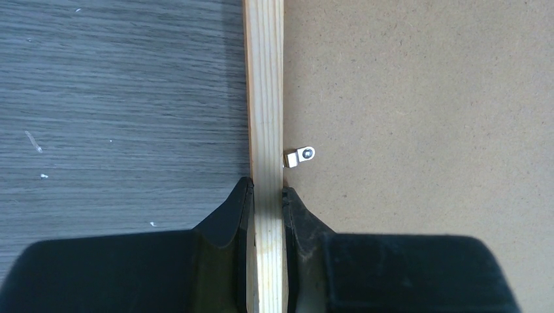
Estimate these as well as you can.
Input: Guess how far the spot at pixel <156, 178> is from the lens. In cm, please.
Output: 14.7
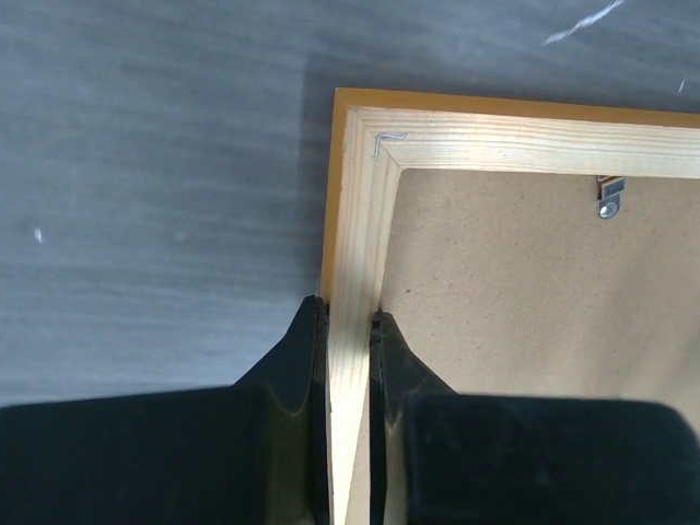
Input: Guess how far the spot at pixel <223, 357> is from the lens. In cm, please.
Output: 16.5
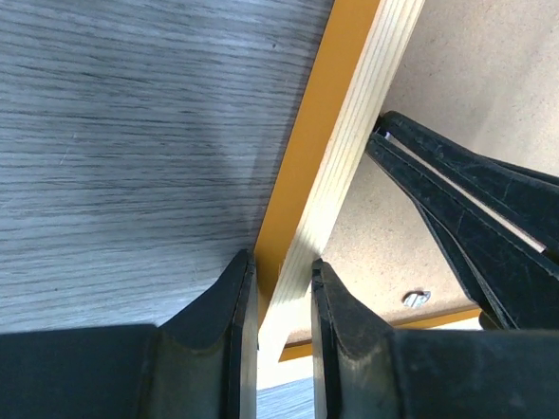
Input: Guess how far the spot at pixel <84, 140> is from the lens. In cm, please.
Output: 10.5
